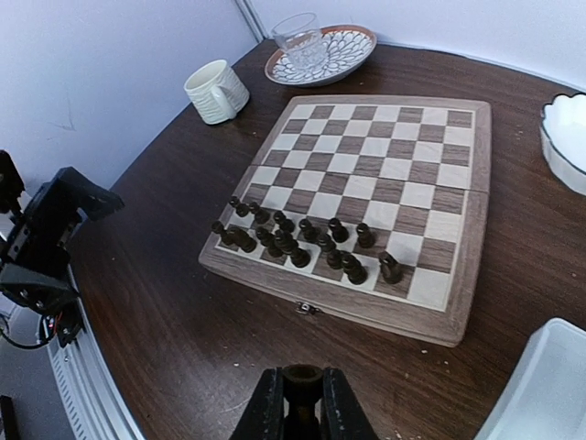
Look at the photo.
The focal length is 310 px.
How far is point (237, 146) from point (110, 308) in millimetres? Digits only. 325
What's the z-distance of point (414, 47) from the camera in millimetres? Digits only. 494
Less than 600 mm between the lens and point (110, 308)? Yes.
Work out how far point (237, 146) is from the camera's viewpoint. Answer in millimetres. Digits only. 483
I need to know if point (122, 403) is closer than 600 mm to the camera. Yes.
